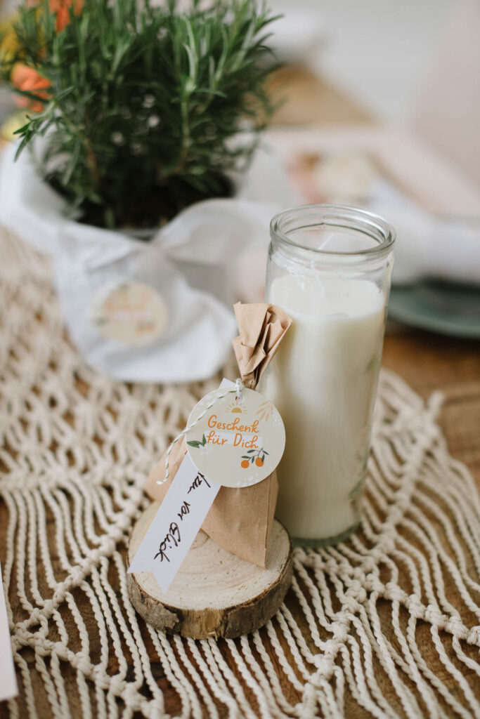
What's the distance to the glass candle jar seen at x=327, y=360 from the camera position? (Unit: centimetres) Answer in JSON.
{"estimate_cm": 47.9}
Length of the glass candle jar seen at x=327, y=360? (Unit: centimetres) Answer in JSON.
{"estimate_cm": 17.1}
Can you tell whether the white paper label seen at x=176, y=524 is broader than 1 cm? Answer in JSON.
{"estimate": true}
